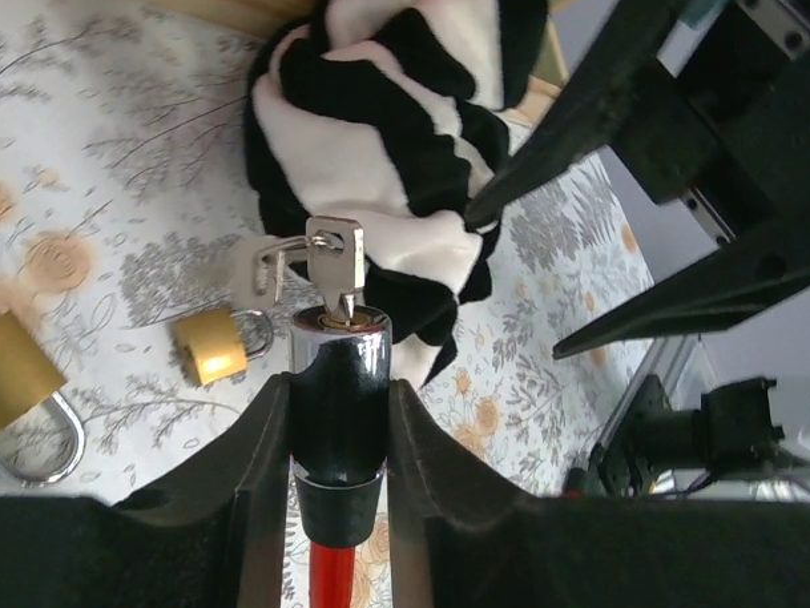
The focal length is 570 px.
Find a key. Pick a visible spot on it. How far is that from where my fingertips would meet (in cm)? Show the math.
Where the fingertips would meet: at (341, 385), depth ~ 14.9 cm
Key: at (337, 261), depth ~ 12.6 cm
Forward = object depth - fingertip depth = 12.6 - 14.9 = -2.3 cm
Right of the fingertips ~ -0.1 cm
Down from the fingertips ~ -3.0 cm
Total distance = sqrt(forward**2 + right**2 + down**2) = sqrt((-2.3)**2 + (-0.1)**2 + (-3.0)**2) = 3.8 cm
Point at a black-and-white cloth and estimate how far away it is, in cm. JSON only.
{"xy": [383, 80], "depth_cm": 30.4}
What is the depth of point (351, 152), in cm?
31.3
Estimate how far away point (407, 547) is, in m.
0.084
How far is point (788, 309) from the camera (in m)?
0.761
